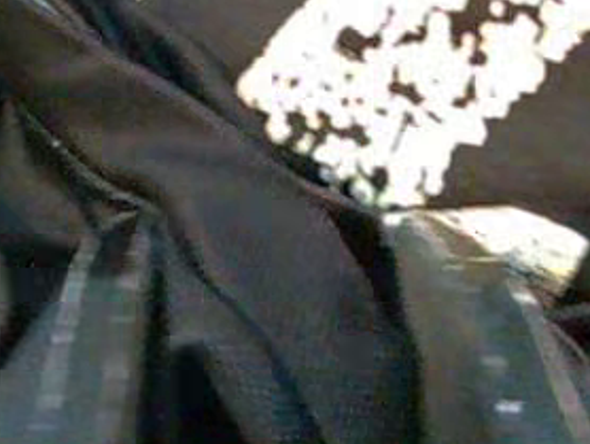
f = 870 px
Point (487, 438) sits 7.2 centimeters from the camera.
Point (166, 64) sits 12.6 centimeters from the camera.
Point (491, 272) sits 8.8 centimeters from the camera.
